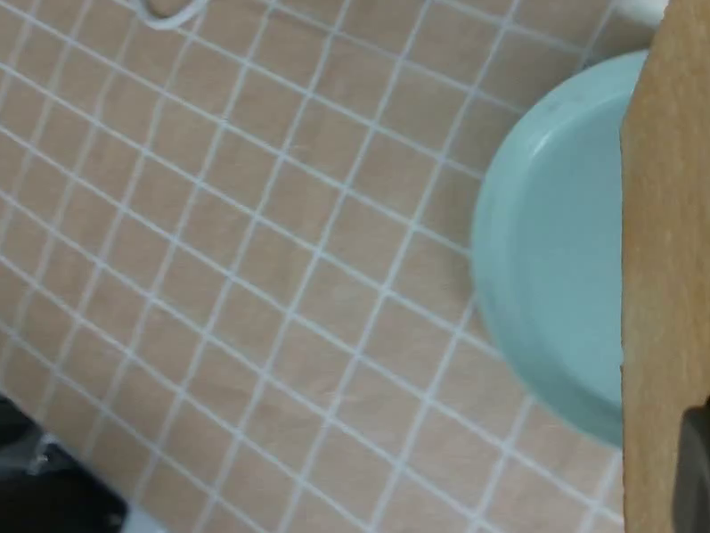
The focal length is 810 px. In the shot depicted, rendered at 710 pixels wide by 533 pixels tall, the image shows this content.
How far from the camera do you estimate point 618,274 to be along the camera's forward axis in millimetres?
366

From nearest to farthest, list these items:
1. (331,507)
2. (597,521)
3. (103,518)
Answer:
(597,521)
(331,507)
(103,518)

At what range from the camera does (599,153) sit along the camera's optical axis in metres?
0.379

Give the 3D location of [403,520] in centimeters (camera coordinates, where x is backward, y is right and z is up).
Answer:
(-42.0, 2.5, -13.2)

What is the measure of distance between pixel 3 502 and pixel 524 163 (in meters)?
0.350

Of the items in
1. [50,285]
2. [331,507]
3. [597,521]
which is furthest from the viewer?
[50,285]

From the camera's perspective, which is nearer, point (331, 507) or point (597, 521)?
point (597, 521)

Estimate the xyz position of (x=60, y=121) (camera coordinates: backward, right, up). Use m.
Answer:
(-0.603, -0.206, 0.102)

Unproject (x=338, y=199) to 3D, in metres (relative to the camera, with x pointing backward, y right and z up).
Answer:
(-0.465, -0.009, 0.038)

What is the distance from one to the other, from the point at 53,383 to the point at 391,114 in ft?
1.000

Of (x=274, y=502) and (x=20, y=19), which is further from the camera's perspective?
(x=20, y=19)

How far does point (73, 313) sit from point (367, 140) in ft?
0.820

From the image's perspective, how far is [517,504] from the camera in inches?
15.16

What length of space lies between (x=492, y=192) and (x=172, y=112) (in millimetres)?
241

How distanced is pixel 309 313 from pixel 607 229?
17.9 cm

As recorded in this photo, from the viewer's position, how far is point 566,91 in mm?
389

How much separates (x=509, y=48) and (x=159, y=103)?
249 millimetres

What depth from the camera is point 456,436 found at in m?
0.407

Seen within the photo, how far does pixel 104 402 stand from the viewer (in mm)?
551

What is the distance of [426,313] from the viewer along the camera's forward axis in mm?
425

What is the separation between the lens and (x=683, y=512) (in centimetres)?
9.2

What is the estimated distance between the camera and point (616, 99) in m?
0.374

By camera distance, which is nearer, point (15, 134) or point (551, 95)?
point (551, 95)
